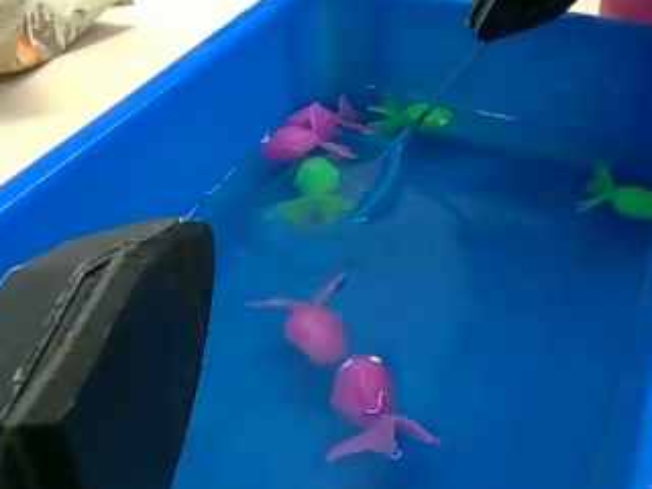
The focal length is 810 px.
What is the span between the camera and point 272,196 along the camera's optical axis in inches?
13.19

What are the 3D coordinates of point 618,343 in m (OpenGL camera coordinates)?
(0.095, -0.032, -0.252)

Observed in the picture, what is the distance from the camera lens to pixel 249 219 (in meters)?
0.324

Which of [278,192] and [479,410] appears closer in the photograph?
[479,410]

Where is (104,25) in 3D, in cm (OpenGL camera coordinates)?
(-13.4, 13.3, -51.9)

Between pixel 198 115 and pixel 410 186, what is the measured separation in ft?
0.299

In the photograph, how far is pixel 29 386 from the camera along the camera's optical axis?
0.203 feet

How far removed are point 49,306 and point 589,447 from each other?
0.188 meters

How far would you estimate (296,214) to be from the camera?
32.5 cm

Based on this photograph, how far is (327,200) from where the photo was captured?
0.331 metres

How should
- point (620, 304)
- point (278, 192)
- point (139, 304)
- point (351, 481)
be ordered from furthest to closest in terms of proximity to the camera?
point (278, 192), point (620, 304), point (351, 481), point (139, 304)

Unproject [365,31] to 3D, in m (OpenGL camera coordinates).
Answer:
(0.017, 0.092, -0.353)

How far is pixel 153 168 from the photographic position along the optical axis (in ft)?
0.926

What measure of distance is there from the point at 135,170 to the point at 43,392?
21.9cm

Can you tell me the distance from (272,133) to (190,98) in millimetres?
65

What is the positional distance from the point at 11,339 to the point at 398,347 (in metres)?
0.198

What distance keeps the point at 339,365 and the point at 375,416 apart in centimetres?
2.4

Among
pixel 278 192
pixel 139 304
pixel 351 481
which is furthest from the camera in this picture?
pixel 278 192

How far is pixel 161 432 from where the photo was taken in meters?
0.078

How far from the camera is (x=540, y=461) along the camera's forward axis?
0.716ft

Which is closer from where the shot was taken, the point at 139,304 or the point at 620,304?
the point at 139,304

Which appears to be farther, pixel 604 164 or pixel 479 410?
pixel 604 164

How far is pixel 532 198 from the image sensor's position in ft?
1.054
